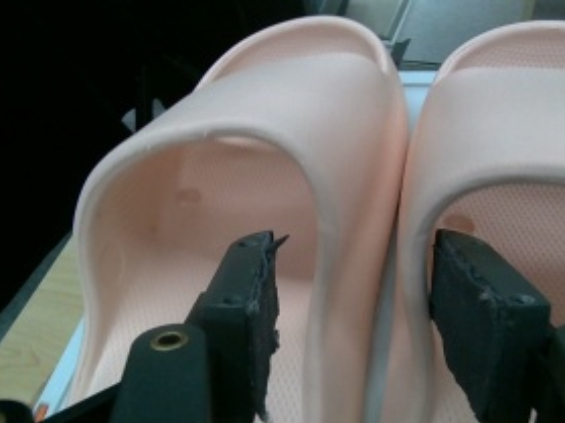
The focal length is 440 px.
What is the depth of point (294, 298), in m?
0.152
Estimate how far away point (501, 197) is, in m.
0.153
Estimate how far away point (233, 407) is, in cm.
7.8
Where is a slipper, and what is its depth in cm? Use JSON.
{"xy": [294, 191], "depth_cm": 17.6}
